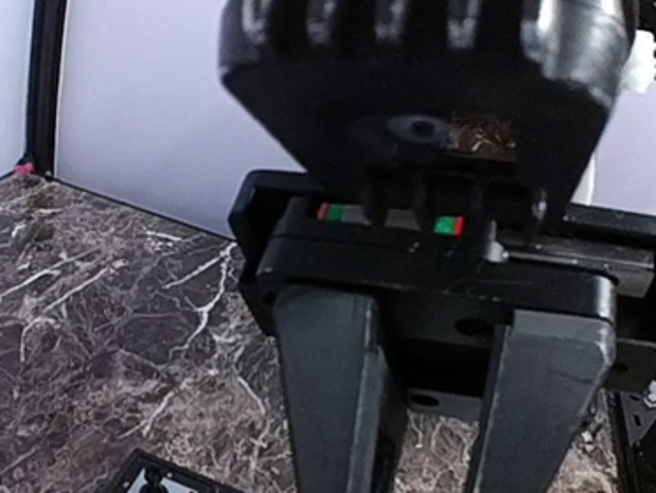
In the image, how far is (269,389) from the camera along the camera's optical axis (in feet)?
1.482

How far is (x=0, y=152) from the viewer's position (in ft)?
2.202

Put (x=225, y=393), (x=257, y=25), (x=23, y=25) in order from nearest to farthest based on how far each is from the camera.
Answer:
1. (x=257, y=25)
2. (x=225, y=393)
3. (x=23, y=25)

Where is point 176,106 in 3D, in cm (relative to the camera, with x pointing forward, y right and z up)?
(68.2, -17.7, 16.4)

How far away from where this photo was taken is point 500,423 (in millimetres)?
99

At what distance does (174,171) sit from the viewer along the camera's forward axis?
2.351 feet

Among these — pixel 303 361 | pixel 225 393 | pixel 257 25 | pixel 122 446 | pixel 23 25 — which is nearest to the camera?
pixel 257 25

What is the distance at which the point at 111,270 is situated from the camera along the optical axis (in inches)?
21.30

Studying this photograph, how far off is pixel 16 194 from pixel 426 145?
65.7cm

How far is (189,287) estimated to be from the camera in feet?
1.791

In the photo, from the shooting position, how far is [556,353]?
100mm

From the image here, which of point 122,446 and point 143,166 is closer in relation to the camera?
point 122,446

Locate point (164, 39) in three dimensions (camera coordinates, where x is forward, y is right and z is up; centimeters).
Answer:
(65.2, -18.8, 23.8)

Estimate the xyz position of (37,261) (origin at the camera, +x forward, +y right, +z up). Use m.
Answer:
(0.524, -0.273, -0.010)

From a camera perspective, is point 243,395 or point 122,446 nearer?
point 122,446

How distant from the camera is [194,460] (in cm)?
37.6

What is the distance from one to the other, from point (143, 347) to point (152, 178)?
0.322 meters

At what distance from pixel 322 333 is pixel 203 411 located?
334 mm

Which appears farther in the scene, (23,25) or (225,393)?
(23,25)

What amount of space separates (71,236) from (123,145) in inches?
7.30

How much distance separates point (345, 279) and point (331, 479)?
38mm

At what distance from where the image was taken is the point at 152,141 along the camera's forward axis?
0.709 meters

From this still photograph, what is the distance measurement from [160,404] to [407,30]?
1.336ft
